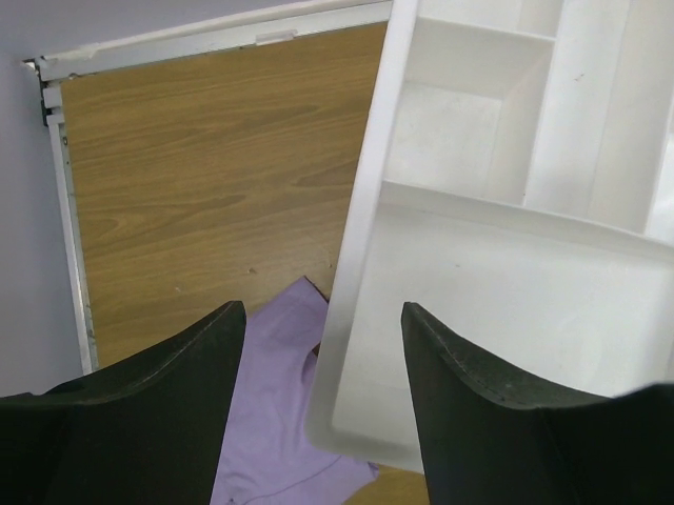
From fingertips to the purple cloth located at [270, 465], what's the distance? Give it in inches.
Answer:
11.5
